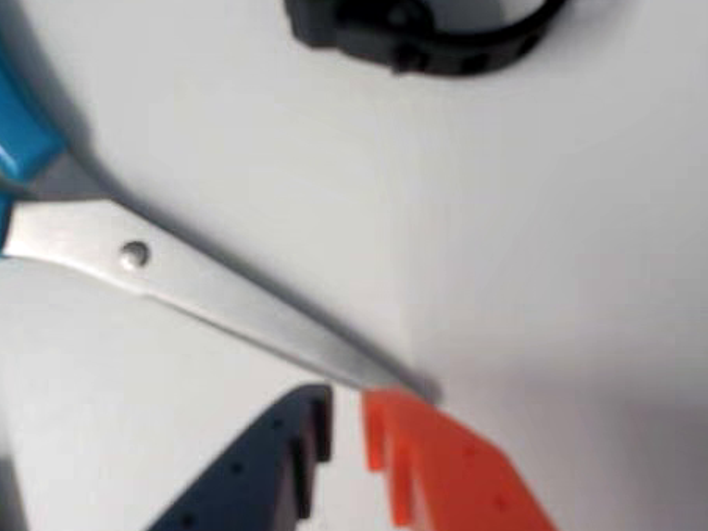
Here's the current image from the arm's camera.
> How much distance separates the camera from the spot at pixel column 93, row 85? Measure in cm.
17.3 cm
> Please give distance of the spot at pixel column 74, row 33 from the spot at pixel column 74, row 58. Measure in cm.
0.3 cm
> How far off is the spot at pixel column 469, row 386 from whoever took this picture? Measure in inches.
6.6 in
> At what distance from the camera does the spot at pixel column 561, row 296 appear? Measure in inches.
6.6 in
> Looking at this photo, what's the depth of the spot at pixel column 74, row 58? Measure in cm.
17.4 cm
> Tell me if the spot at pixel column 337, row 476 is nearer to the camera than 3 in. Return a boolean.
false
